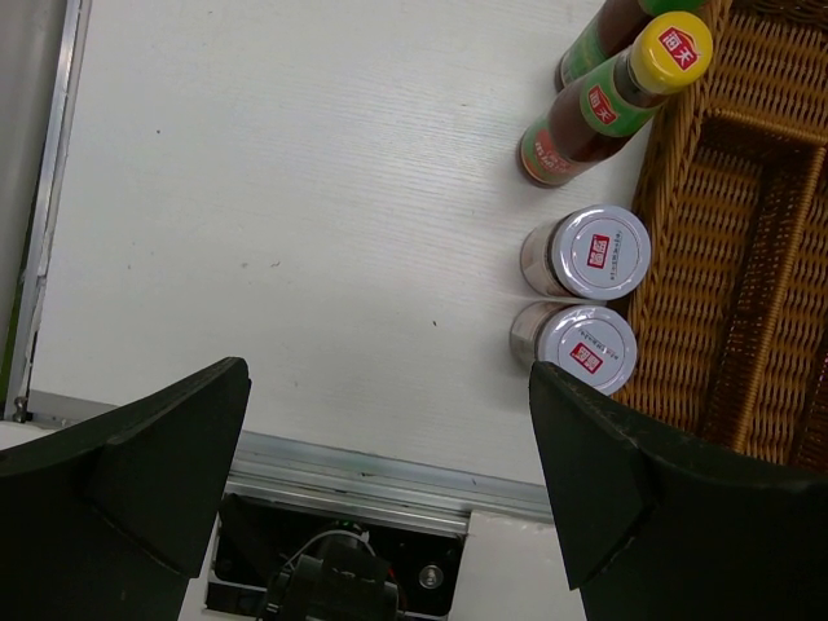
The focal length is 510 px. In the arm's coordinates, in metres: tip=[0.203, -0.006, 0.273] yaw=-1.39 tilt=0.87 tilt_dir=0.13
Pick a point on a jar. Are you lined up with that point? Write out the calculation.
Jar: at (590, 255)
Where the gripper would land if lowered straight down: (379, 329)
Gap right in the picture ~ 0.132 m
Gap up in the picture ~ 0.052 m
Picture right, in the arm's axes = (cos(yaw), sin(yaw)) = (cos(-1.39), sin(-1.39)) = (0.180, -0.984)
Picture up, in the arm's axes = (-sin(yaw), cos(yaw)) = (0.984, 0.180)
Move = gap right * picture right + gap up * picture up = 0.132 * (0.180, -0.984) + 0.052 * (0.984, 0.180) = (0.075, -0.121) m
Goal = tip + move = (0.203, -0.006) + (0.075, -0.121) = (0.278, -0.127) m
Distance to move = sqrt(0.075**2 + (-0.121)**2) = 0.142 m
Lined up (within 0.02 m)? 0.142 >= 0.02, so no
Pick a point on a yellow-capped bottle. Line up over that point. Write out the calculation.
Yellow-capped bottle: at (608, 104)
Where the gripper would land if lowered straight down: (379, 329)
Gap right in the picture ~ 0.117 m
Gap up in the picture ~ 0.125 m
Picture right, in the arm's axes = (cos(yaw), sin(yaw)) = (cos(-1.39), sin(-1.39)) = (0.180, -0.984)
Picture up, in the arm's axes = (-sin(yaw), cos(yaw)) = (0.984, 0.180)
Move = gap right * picture right + gap up * picture up = 0.117 * (0.180, -0.984) + 0.125 * (0.984, 0.180) = (0.144, -0.093) m
Goal = tip + move = (0.203, -0.006) + (0.144, -0.093) = (0.347, -0.099) m
Distance to move = sqrt(0.144**2 + (-0.093)**2) = 0.171 m
Lined up before moving (within 0.02 m)? 0.171 >= 0.02, so no
